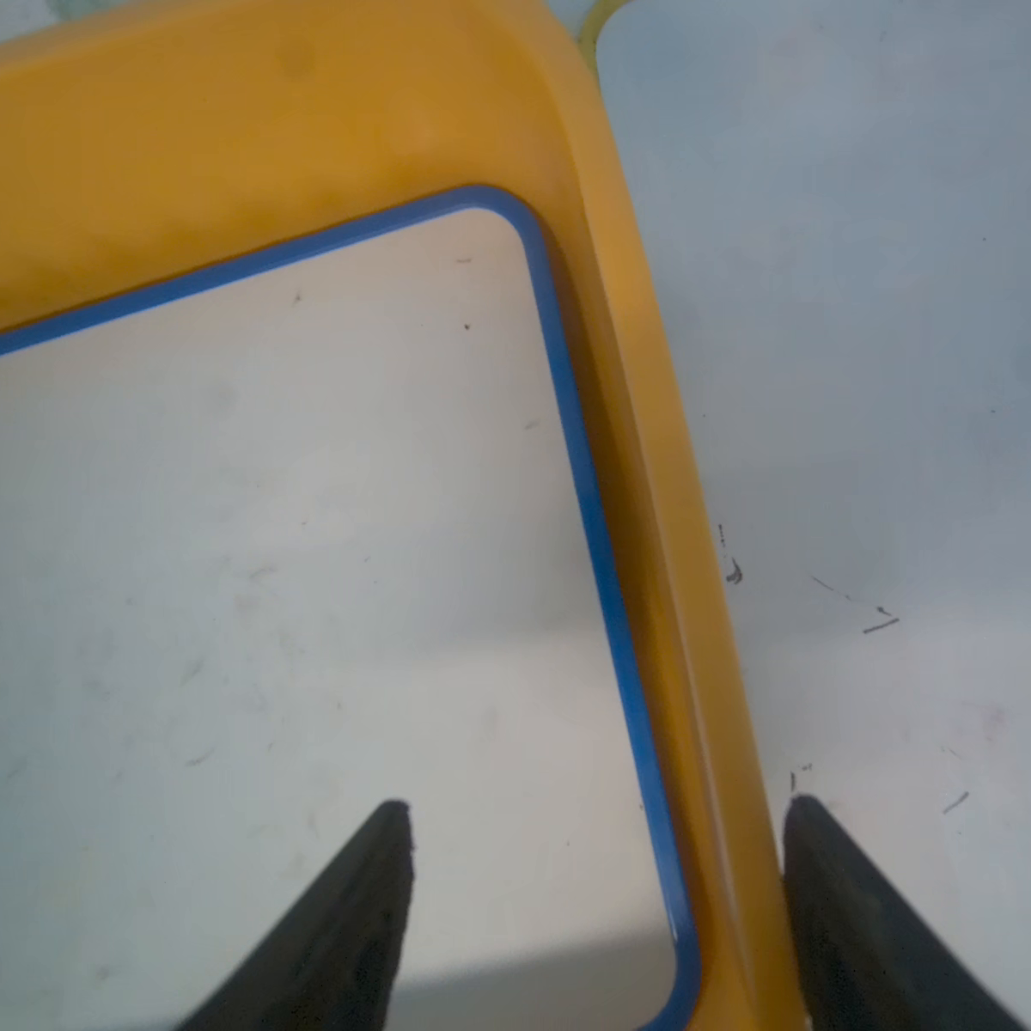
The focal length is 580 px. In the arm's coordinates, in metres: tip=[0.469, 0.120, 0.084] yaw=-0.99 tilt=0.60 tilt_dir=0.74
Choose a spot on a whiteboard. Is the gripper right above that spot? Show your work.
Whiteboard: pixel (162, 588)
Where the gripper would land: (603, 735)
Error right in the image ≈ -0.130 m
Error up in the image ≈ 0.035 m
Image right, in the arm's axes = (cos(yaw), sin(yaw)) = (cos(-0.99), sin(-0.99)) = (0.549, -0.836)
Image up, in the arm's axes = (-sin(yaw), cos(yaw)) = (0.836, 0.549)
Move = error right × image right + error up × image up = -0.130 × (0.549, -0.836) + 0.035 × (0.836, 0.549) = (-0.042, 0.128) m
Target = tip + move = (0.469, 0.120) + (-0.042, 0.128) = (0.427, 0.248) m
Length of the move = √((-0.042)² + 0.128²) = 0.135 m
Lined up (within 0.02 m)? 0.135 ≥ 0.02, so no
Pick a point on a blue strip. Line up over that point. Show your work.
Blue strip: pixel (489, 198)
Where the gripper would land: (603, 735)
Error right in the image ≈ -0.033 m
Error up in the image ≈ 0.140 m
Image right, in the arm's axes = (cos(yaw), sin(yaw)) = (cos(-0.99), sin(-0.99)) = (0.549, -0.836)
Image up, in the arm's axes = (-sin(yaw), cos(yaw)) = (0.836, 0.549)
Move = error right × image right + error up × image up = -0.033 × (0.549, -0.836) + 0.140 × (0.836, 0.549) = (0.099, 0.104) m
Target = tip + move = (0.469, 0.120) + (0.099, 0.104) = (0.568, 0.224) m
Length of the move = √(0.099² + 0.104²) = 0.144 m
Lined up before moving (within 0.02 m)? 0.144 ≥ 0.02, so no
